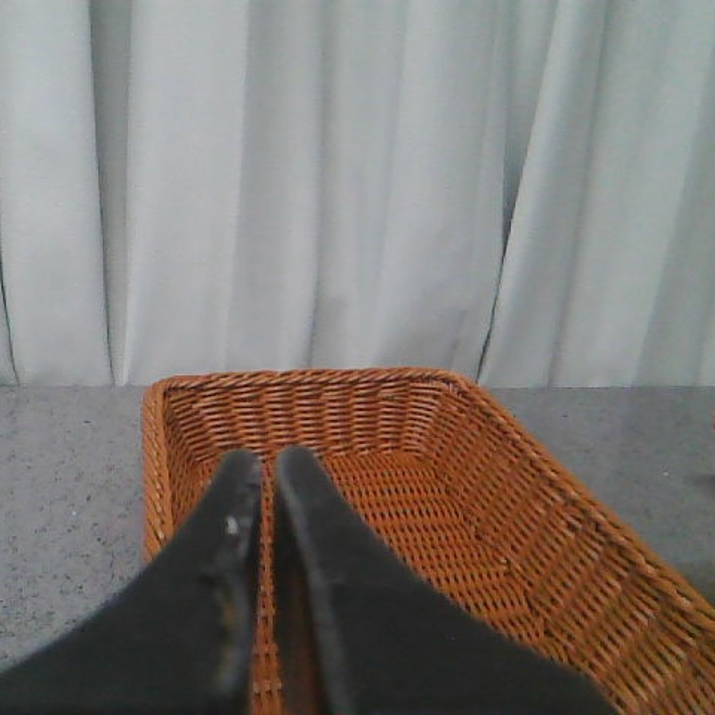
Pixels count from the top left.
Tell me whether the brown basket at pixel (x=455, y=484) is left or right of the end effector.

right

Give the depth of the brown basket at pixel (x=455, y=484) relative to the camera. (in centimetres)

approximately 49.7 centimeters

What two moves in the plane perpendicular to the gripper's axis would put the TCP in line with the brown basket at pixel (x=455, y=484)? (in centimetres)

13.2 centimeters right / 20.1 centimeters down

